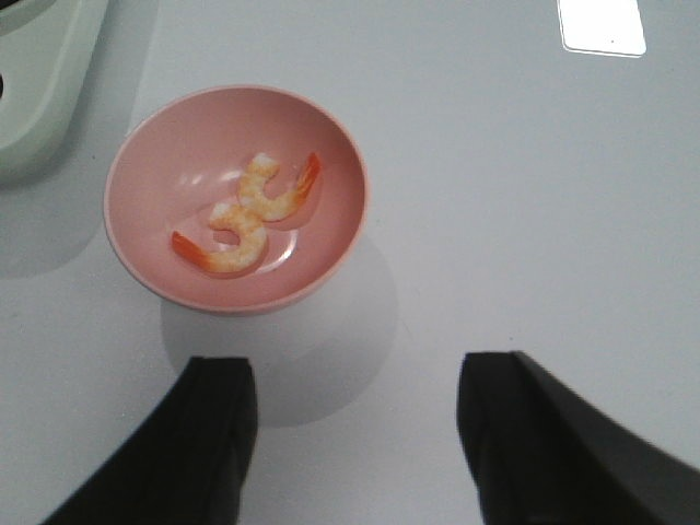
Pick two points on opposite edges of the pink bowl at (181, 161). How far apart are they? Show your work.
Real size ~ 13.1 cm
Opposite edges: (104, 199), (366, 199)
Size in pixels = 366 - 104 = 262 px
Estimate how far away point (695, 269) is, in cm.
34.1
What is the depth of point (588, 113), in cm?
38.8
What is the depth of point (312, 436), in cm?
28.7
